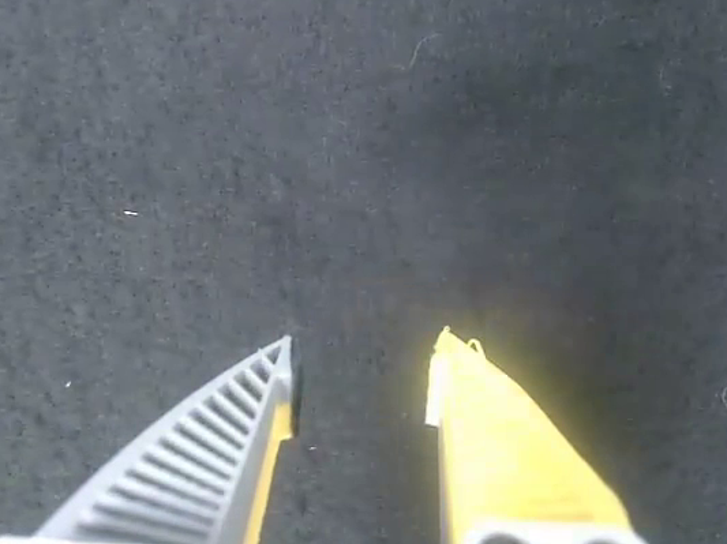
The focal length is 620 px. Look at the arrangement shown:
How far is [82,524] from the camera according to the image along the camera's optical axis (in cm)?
7.6

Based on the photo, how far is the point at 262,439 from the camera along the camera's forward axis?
100 mm

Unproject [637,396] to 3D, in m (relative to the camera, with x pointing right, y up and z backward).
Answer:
(0.090, -0.041, -0.206)

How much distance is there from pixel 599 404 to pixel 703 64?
0.356 feet

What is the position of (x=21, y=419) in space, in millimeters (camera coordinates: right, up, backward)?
(-109, -47, -199)

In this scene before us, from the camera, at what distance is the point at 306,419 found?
0.666 ft

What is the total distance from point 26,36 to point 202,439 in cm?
13.5

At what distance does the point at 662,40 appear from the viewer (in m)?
0.175

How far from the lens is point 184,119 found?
17.6 centimetres

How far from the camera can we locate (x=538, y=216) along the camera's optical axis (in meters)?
0.188

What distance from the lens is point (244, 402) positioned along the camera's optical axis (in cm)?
10.5

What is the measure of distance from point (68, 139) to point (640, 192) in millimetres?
168

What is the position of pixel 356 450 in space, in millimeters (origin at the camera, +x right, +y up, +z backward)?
(-2, -59, -207)

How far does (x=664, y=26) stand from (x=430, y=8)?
2.62 inches

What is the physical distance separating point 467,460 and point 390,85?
0.378 ft

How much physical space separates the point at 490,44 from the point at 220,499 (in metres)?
0.142

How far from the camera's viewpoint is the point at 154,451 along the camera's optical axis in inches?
3.52

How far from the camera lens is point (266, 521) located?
8.38 inches
